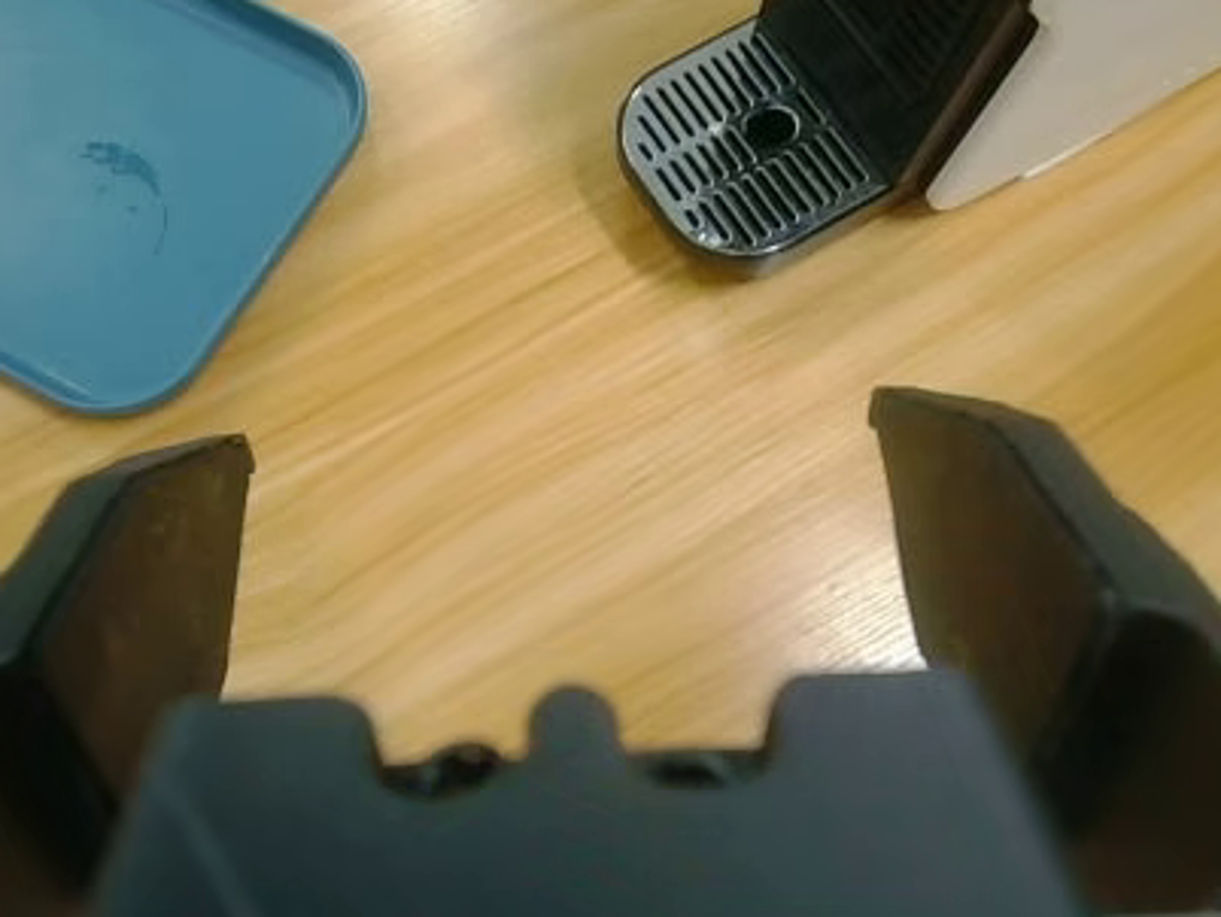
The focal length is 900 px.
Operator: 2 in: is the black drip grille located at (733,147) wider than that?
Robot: yes
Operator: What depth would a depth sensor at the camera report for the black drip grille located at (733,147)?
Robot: The black drip grille located at (733,147) sits about 12.6 in away.
